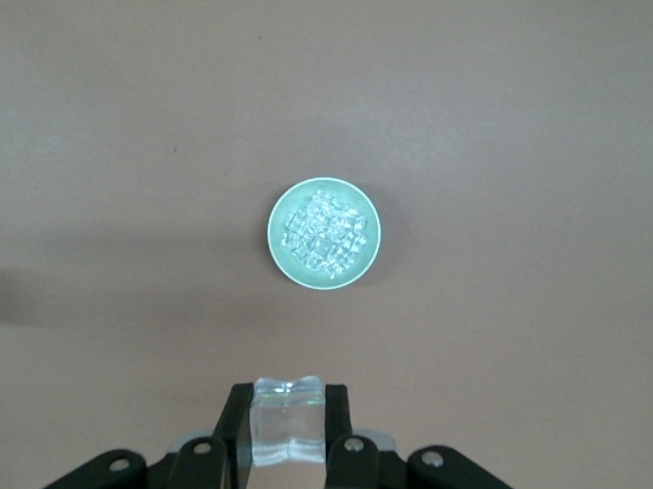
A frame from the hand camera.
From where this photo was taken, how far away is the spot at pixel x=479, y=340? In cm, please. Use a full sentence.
Measured from the camera, the spot at pixel x=479, y=340 is 61.7 cm away.

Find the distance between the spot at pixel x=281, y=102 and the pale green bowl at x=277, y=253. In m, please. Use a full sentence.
The 3D distance between the spot at pixel x=281, y=102 and the pale green bowl at x=277, y=253 comes to 0.190 m.

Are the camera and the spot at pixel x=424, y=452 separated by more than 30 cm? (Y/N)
N

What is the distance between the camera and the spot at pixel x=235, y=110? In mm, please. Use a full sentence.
The depth of the spot at pixel x=235, y=110 is 575 mm.

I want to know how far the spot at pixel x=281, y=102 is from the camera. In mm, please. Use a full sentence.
Seen from the camera, the spot at pixel x=281, y=102 lies at a depth of 574 mm.

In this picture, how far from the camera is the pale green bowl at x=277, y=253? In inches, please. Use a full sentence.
From the viewpoint of this photo, the pale green bowl at x=277, y=253 is 22.3 in away.

